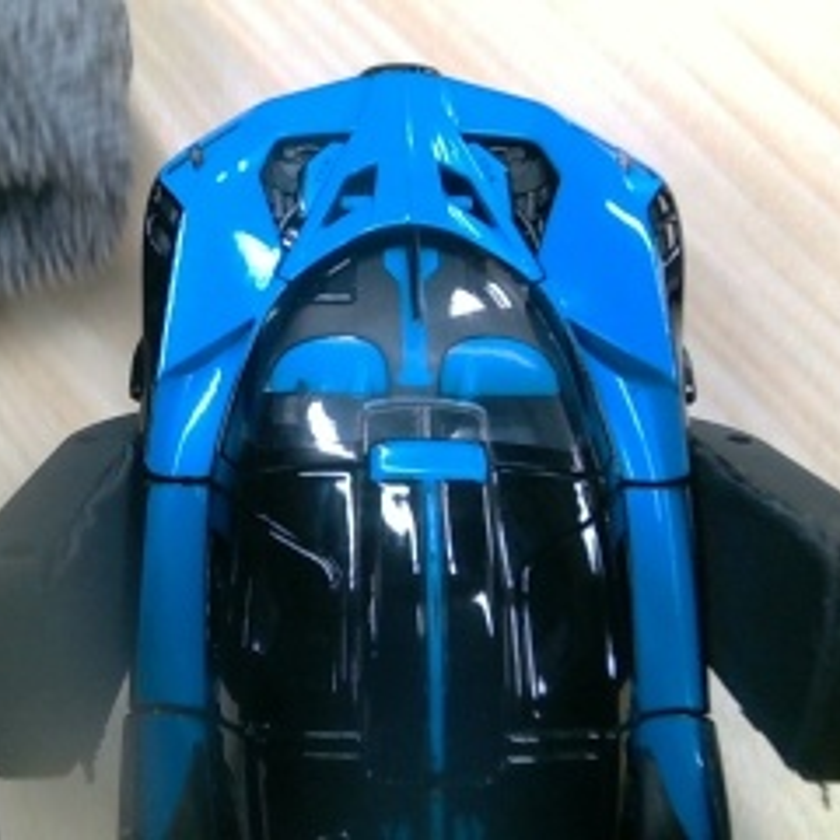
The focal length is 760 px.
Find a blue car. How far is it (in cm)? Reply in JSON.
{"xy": [421, 673], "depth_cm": 6.8}
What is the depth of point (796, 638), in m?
0.07
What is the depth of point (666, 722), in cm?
6.9
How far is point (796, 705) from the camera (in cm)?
6.6
